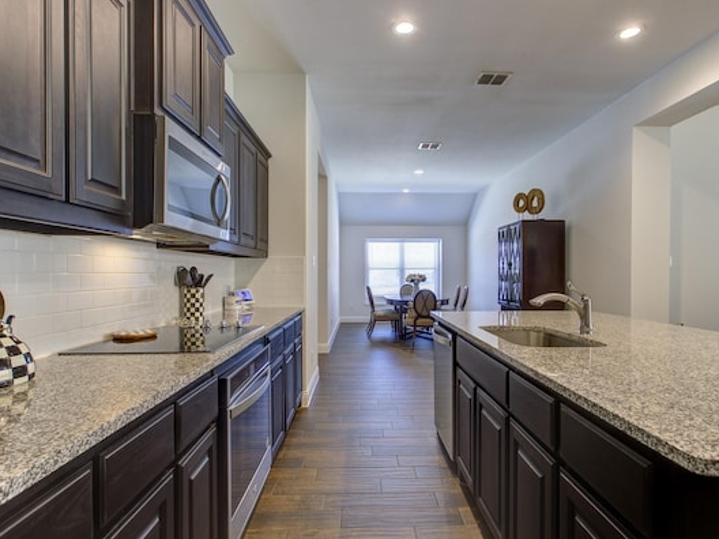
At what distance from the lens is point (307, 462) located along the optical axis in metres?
2.48

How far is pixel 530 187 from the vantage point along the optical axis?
6098 millimetres

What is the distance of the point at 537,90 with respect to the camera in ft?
12.4

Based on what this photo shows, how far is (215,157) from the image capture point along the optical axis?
6.53ft

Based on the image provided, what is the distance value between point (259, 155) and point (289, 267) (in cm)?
95

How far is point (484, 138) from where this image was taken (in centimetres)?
516

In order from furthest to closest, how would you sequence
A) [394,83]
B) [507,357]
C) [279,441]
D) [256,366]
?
[394,83] > [279,441] > [256,366] > [507,357]

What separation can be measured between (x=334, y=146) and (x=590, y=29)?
132 inches

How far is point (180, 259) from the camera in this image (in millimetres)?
2556

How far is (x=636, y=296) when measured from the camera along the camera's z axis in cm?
368

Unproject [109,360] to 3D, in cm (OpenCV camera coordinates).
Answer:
(-84, 31, 141)

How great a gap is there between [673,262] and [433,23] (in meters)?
3.59

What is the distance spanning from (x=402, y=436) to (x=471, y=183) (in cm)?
598

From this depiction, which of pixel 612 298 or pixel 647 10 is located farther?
pixel 612 298

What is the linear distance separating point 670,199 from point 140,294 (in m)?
4.78

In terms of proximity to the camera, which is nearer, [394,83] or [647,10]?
[647,10]

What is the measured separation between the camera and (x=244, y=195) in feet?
9.49

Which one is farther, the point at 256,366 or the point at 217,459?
the point at 256,366

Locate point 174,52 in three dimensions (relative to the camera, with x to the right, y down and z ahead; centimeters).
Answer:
(-70, -83, 160)

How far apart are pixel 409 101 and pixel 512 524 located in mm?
3683

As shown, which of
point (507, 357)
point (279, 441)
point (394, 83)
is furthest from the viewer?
point (394, 83)

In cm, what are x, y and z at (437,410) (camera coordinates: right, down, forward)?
(53, 95, 271)

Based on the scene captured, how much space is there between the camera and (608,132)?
4.13m
